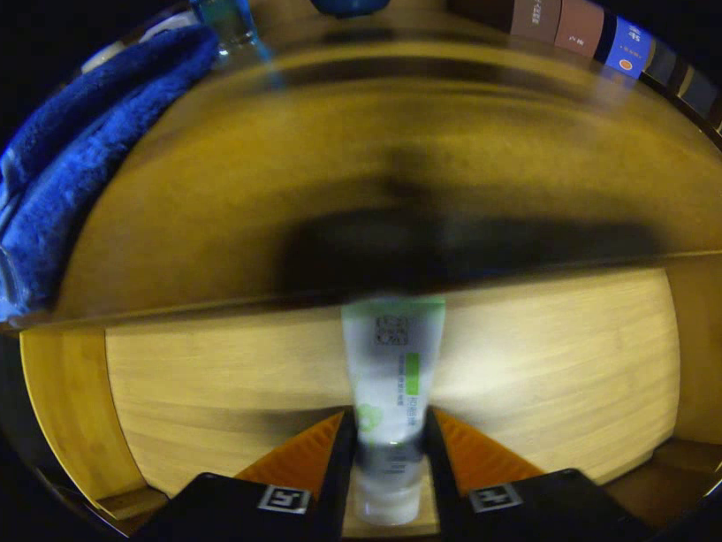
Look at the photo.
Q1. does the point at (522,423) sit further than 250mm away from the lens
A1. no

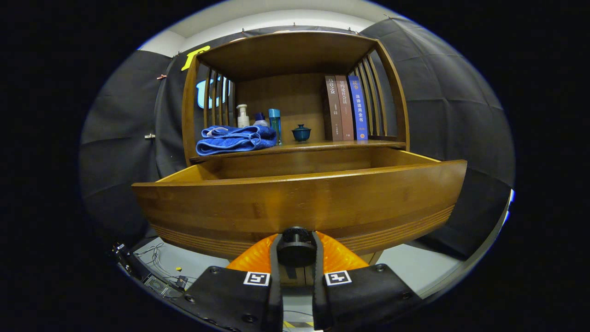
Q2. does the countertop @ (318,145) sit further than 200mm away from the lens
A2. yes

